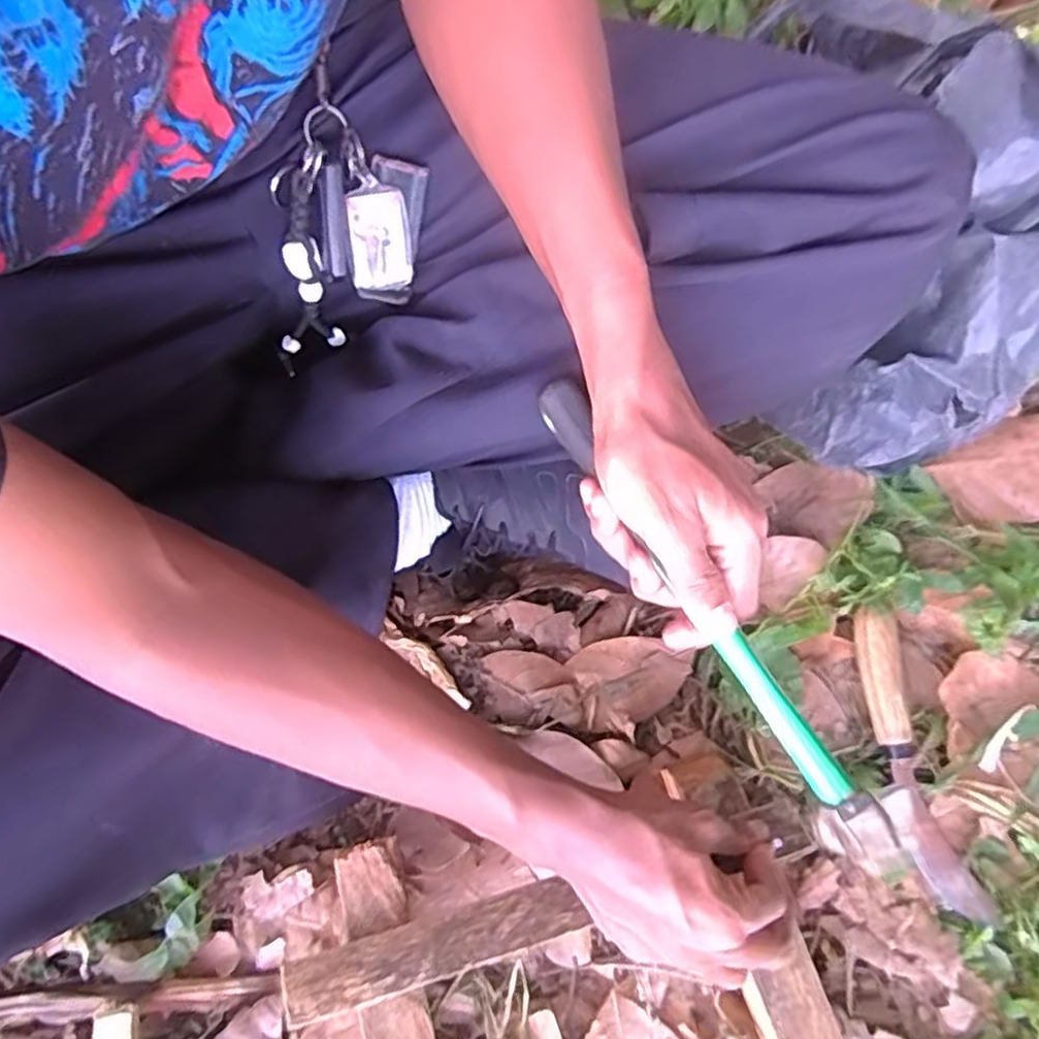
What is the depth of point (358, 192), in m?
0.411
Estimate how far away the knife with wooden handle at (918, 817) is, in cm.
45.6
